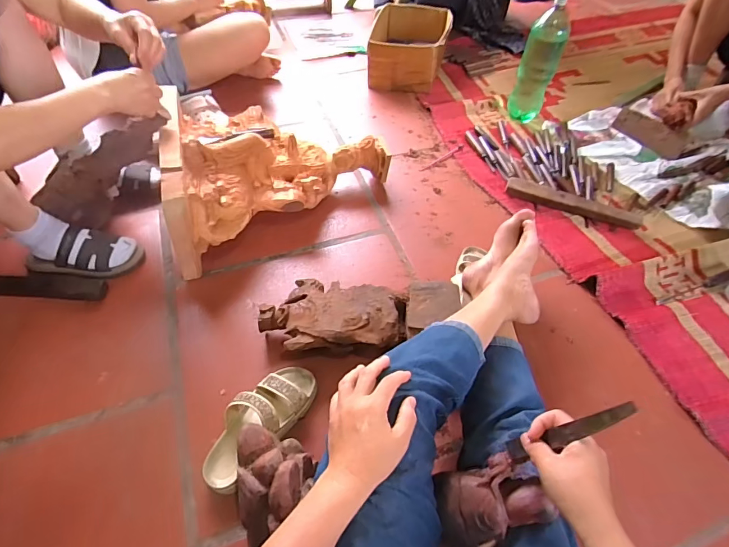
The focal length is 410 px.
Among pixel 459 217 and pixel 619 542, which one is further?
pixel 459 217

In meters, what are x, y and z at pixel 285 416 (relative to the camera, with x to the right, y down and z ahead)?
(-0.135, 0.246, 0.710)

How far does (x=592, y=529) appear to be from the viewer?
376mm

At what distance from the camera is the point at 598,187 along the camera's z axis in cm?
111.0

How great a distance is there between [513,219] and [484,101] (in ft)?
2.259

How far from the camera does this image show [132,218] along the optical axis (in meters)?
1.020

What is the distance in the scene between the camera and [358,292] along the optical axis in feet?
2.583

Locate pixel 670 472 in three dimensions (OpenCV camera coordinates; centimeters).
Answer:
(50.8, 33.0, 68.8)

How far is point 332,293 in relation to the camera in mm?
786

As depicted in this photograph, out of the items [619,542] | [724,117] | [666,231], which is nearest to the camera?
[619,542]

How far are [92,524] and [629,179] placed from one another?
4.567ft

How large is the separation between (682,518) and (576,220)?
0.644 meters

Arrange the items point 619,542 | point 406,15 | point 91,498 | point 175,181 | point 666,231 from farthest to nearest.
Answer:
point 406,15 > point 666,231 > point 175,181 > point 91,498 > point 619,542

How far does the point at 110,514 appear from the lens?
25.08 inches

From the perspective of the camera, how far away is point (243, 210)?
0.883 m

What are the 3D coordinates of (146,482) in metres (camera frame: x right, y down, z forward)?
(-0.350, 0.334, 0.664)

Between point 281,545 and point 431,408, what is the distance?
8.51 inches

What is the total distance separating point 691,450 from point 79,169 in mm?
1251

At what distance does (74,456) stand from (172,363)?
201 mm

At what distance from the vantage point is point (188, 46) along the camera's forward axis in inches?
48.33

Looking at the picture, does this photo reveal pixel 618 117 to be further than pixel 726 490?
Yes

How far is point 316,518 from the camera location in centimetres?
37.9

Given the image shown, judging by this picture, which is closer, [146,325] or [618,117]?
[146,325]
